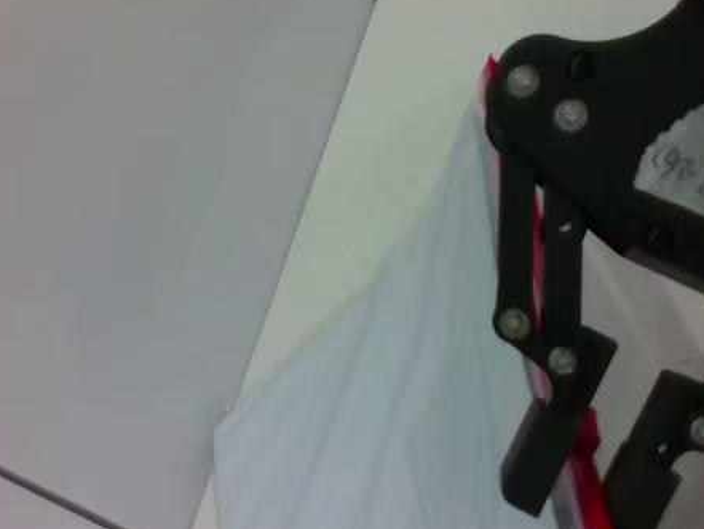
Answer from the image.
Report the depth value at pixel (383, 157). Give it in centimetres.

approx. 51.0 cm

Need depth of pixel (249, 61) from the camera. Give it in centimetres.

approx. 53.4 cm

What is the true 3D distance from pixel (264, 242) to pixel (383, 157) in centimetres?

approx. 7.8 cm

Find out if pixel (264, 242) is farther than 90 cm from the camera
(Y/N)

N

